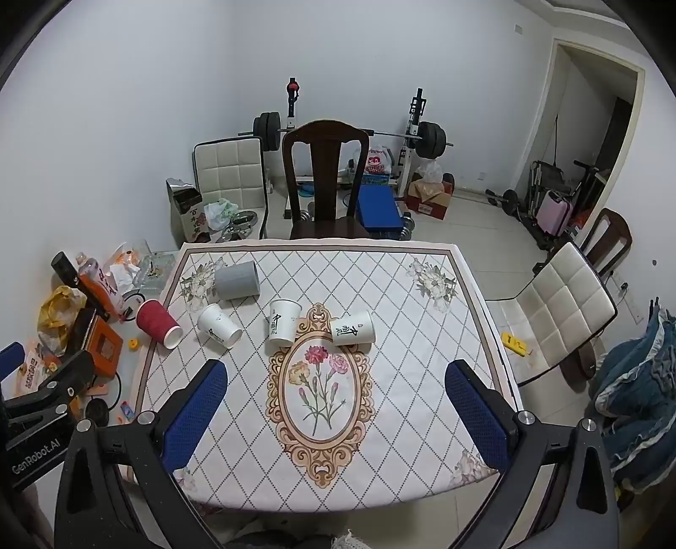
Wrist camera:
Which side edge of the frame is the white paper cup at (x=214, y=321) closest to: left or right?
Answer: left
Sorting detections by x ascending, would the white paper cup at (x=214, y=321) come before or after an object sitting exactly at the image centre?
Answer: before
